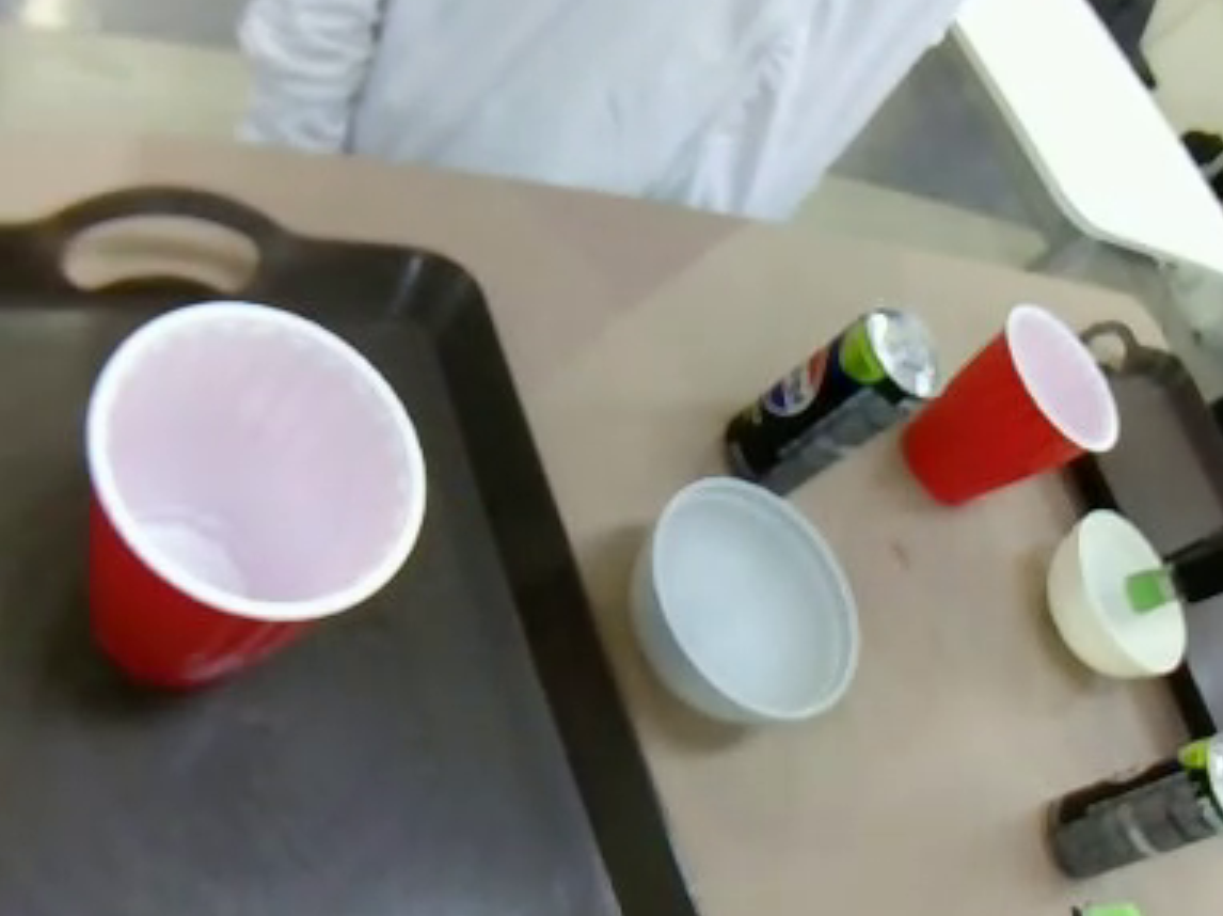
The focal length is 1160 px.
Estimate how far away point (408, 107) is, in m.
0.669
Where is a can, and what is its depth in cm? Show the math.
Position in the image: (872, 373)
Edge pixels: (801, 365), (863, 443)
Size in the image = √((863 - 801)² + (443 - 365)²) = 100 px
Real size ≈ 4.8 cm
Depth = focal length × real size / size in the image = 1160 × 4.8 / 100 = 55.7 cm
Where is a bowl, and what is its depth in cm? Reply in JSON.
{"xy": [744, 597], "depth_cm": 54.8}
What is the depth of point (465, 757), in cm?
42.8
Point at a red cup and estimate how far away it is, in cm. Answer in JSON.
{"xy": [1029, 405], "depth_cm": 63.8}
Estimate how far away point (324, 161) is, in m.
0.520
